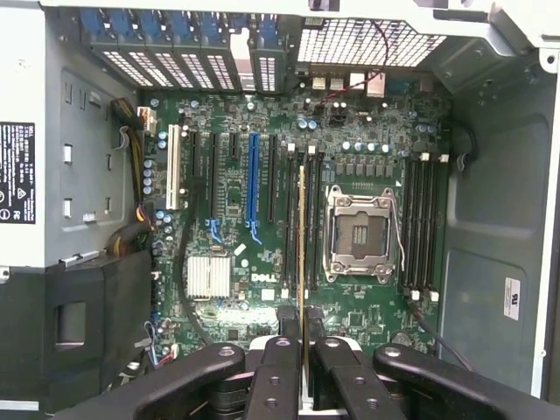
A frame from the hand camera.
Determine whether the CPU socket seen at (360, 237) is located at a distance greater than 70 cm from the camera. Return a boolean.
false

